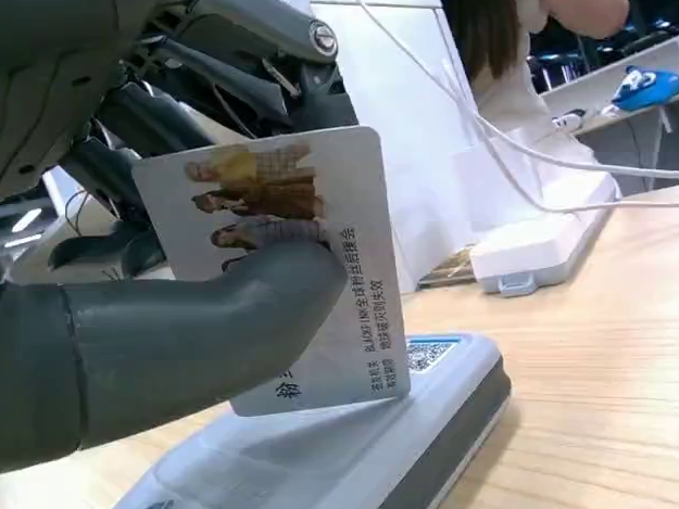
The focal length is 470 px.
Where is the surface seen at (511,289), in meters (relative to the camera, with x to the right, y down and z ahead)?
(0.101, 0.021, 0.281)

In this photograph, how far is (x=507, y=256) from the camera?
0.286 metres

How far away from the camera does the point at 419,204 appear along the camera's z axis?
0.393m

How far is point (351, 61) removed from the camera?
0.363m

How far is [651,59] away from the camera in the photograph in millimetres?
2117

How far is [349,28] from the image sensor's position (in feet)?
1.205

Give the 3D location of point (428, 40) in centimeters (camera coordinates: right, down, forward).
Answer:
(8.4, -20.4, 45.1)

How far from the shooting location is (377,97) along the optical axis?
0.378 metres

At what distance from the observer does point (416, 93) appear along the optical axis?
418mm

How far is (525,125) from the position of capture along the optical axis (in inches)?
29.90

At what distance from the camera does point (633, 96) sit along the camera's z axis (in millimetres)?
1984
